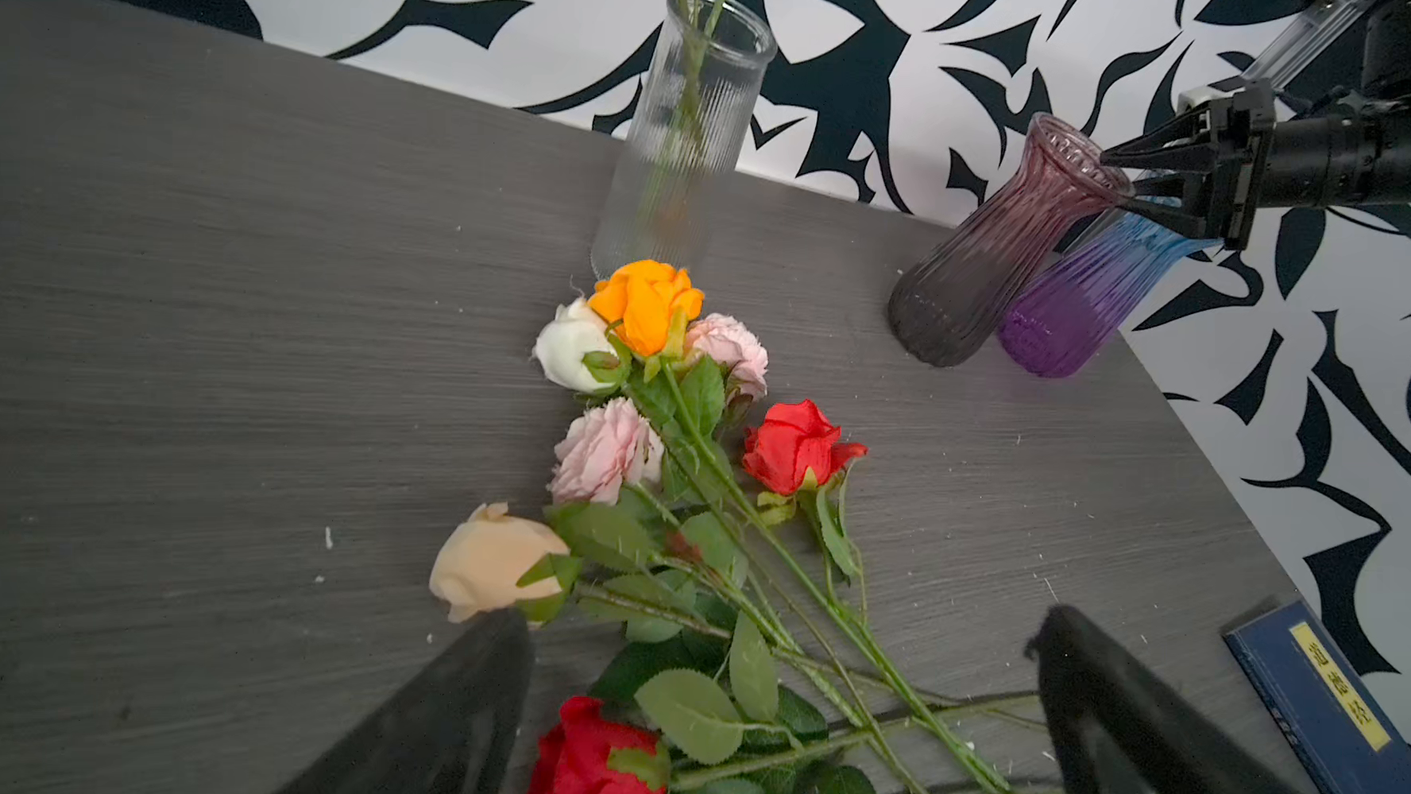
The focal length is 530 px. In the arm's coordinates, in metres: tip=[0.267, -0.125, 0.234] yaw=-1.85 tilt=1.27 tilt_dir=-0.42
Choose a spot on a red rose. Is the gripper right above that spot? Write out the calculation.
Red rose: pixel (791, 445)
Going straight down, the gripper lands at: (590, 787)
Error right in the image ≈ 0.087 m
Error up in the image ≈ 0.163 m
Image right, in the arm's axes = (cos(yaw), sin(yaw)) = (cos(-1.85), sin(-1.85)) = (-0.276, -0.961)
Image up, in the arm's axes = (-sin(yaw), cos(yaw)) = (0.961, -0.276)
Move = error right × image right + error up × image up = 0.087 × (-0.276, -0.961) + 0.163 × (0.961, -0.276) = (0.133, -0.129) m
Target = tip + move = (0.267, -0.125) + (0.133, -0.129) = (0.400, -0.254) m
Length of the move = √(0.133² + (-0.129)²) = 0.185 m
Lined up (within 0.02 m)? 0.185 ≥ 0.02, so no
